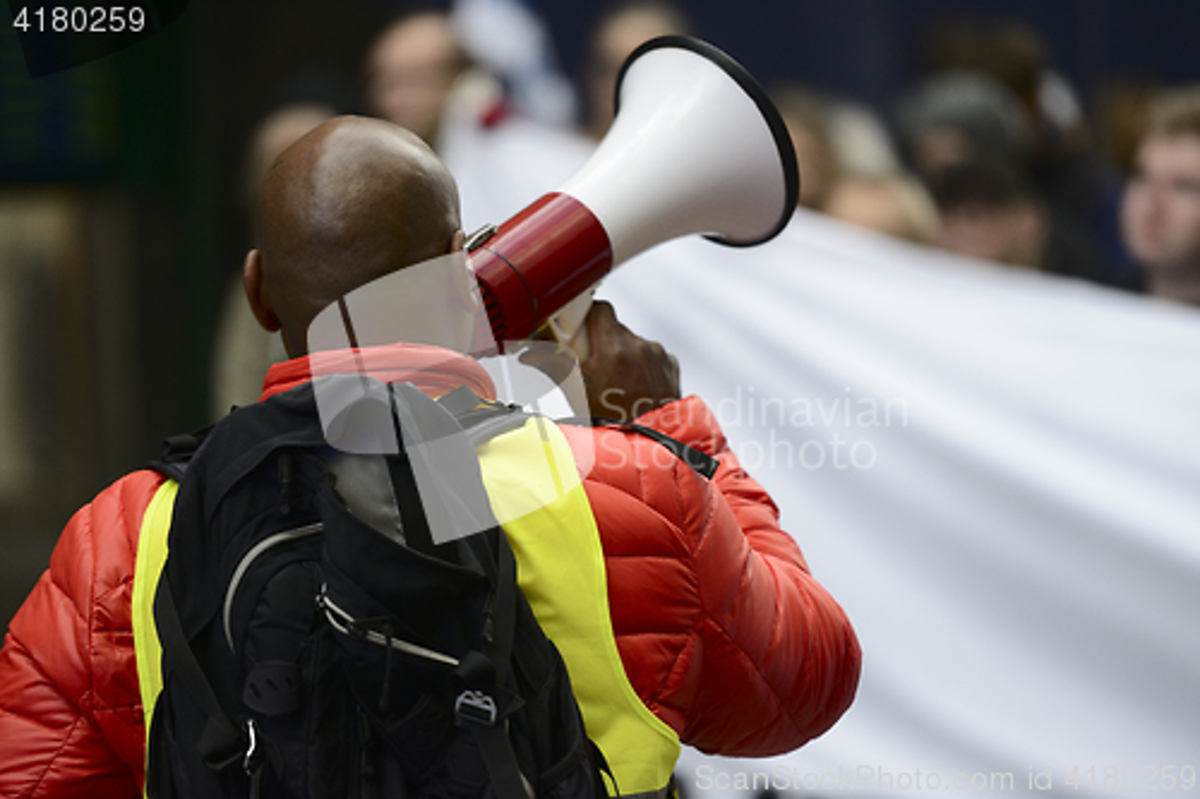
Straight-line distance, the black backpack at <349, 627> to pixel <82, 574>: 27cm.
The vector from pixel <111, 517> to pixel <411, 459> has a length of 30cm.
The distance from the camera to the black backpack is 137cm.
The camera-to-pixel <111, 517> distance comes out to 153cm.
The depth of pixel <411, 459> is 141cm.
